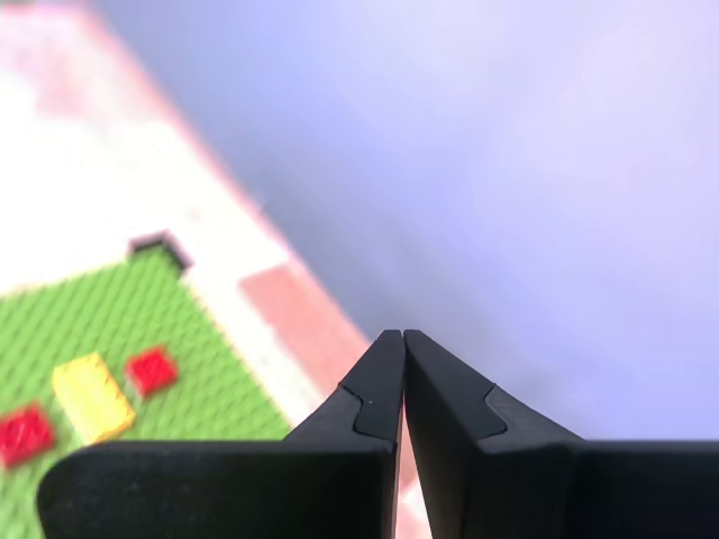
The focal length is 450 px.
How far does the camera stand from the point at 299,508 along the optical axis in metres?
0.036

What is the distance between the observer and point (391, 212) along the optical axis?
3.556ft

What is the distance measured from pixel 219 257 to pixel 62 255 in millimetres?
151

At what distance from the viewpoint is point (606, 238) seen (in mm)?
793

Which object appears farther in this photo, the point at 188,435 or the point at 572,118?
the point at 572,118

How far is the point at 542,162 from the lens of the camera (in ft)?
2.693

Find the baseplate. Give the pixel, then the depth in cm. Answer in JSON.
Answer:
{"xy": [136, 316], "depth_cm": 42.4}

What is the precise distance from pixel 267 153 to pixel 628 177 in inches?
35.93

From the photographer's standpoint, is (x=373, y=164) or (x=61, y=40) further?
(x=373, y=164)

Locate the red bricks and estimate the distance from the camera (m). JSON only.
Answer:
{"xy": [23, 431], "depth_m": 0.315}

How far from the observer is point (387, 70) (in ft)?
3.140

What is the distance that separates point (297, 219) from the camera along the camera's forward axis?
1.295m

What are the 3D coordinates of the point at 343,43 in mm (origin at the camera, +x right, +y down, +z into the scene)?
(-54, -515, 1003)

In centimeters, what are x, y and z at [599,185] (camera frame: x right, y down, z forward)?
(40.7, -14.6, 77.2)

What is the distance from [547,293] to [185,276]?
0.707 metres

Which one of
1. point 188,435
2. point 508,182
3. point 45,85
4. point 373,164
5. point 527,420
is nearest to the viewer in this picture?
point 527,420

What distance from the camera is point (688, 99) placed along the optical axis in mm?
654

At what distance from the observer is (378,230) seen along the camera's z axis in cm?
112.9

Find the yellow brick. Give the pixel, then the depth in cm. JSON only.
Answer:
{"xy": [93, 395], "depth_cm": 34.8}

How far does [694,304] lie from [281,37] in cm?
106.3
